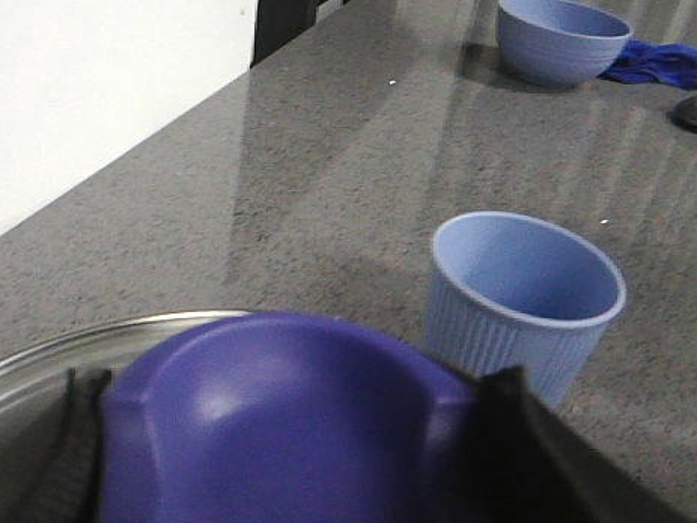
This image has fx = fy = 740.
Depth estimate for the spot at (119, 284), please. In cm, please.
43 centimeters.
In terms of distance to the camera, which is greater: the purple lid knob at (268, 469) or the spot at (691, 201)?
The spot at (691, 201).
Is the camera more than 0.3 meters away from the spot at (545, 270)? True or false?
True.
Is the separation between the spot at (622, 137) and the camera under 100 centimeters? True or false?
True.
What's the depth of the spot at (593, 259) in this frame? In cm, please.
36 centimeters.
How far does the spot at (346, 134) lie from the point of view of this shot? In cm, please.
66 centimeters.
